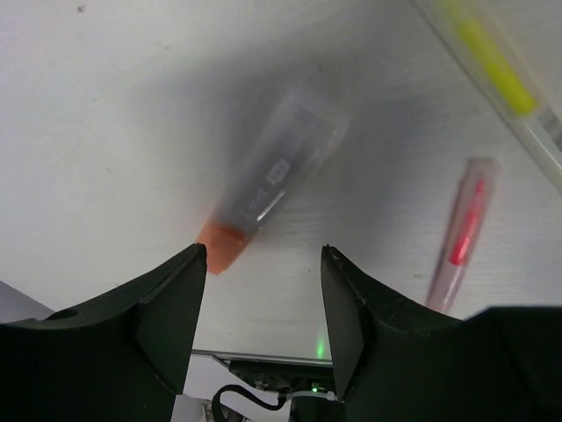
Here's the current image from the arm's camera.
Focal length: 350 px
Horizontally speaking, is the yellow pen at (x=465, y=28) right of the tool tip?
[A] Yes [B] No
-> A
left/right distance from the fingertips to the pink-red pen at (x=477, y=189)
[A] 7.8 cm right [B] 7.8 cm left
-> A
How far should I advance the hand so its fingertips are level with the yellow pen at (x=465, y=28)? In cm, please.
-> 0.8 cm
